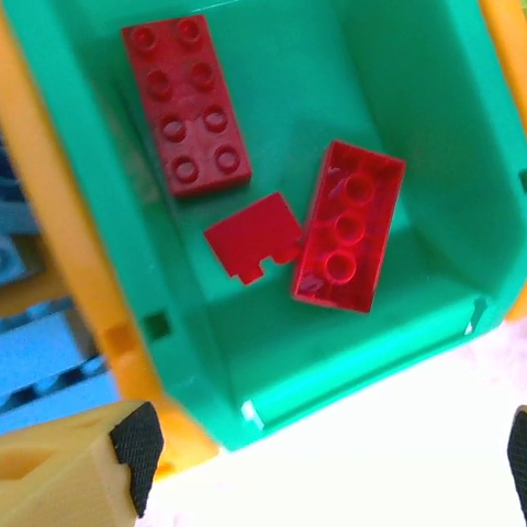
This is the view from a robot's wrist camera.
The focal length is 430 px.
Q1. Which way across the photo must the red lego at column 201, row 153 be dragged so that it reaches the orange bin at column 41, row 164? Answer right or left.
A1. Left

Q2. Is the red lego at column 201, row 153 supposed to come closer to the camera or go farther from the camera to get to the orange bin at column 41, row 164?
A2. Closer

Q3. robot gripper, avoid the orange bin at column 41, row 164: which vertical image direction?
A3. Down

